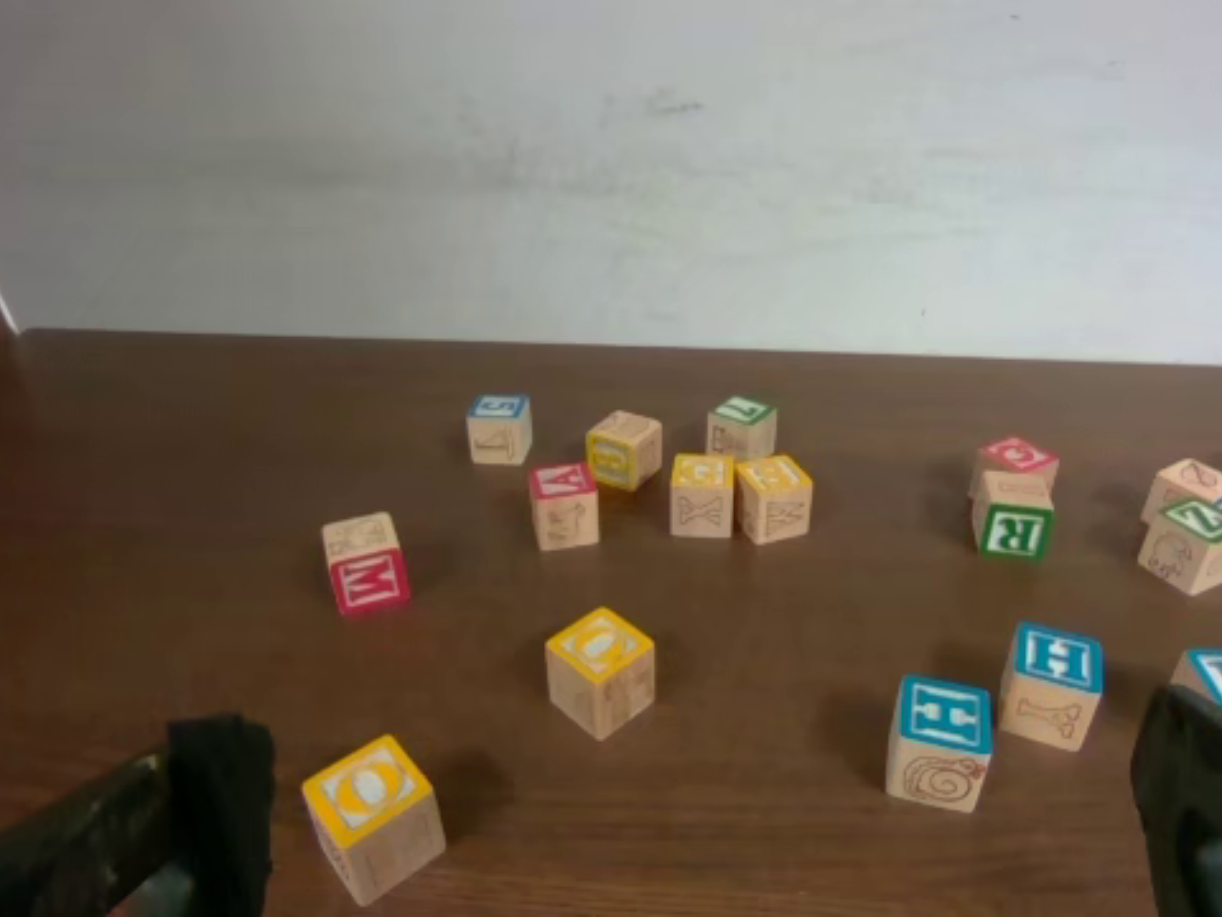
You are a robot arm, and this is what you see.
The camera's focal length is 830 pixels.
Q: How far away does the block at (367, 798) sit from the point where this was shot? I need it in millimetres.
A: 249 millimetres.
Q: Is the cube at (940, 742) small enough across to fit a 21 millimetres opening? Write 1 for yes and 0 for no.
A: 0
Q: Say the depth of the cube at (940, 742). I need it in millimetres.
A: 269 millimetres.
